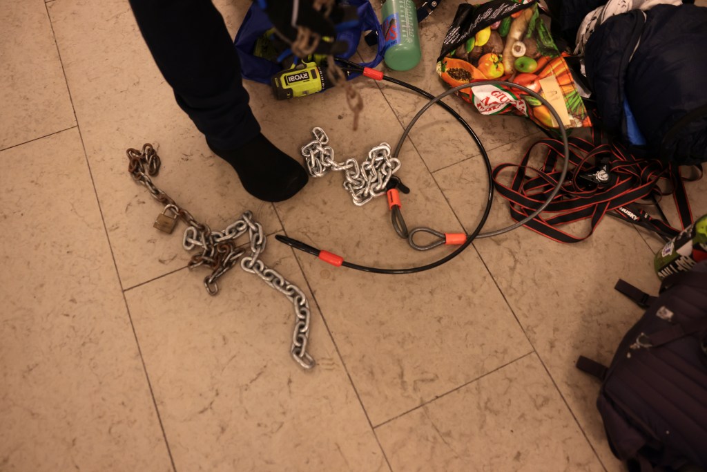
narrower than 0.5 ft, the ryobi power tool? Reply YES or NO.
YES
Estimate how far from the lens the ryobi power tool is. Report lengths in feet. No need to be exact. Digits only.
4
